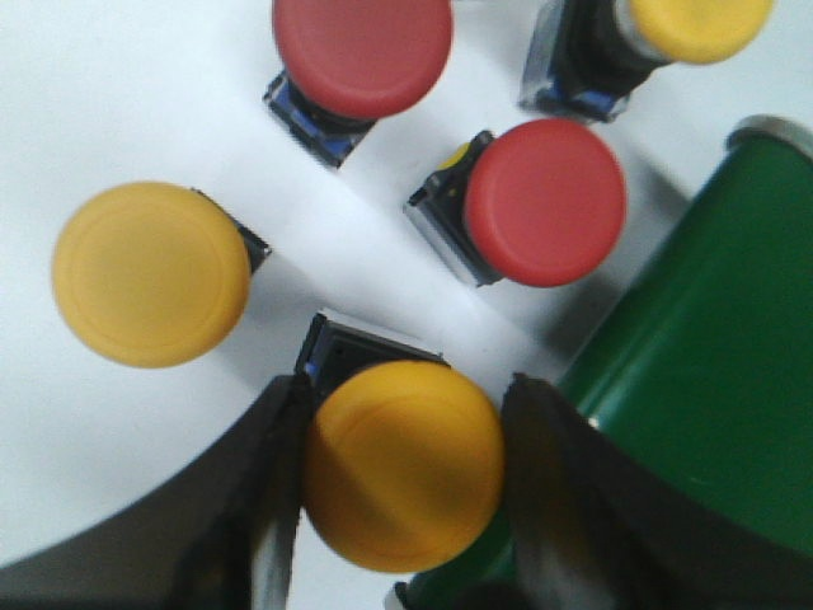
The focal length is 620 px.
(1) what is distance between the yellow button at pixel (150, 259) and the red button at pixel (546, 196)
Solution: ~0.087 m.
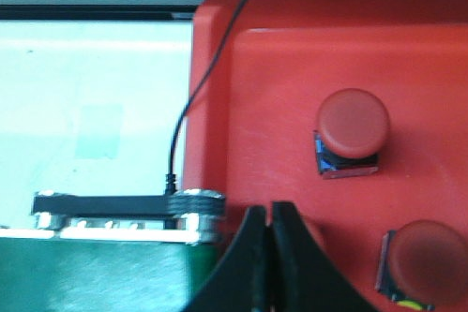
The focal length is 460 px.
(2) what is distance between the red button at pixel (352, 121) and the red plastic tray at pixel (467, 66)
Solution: ~0.130 m.
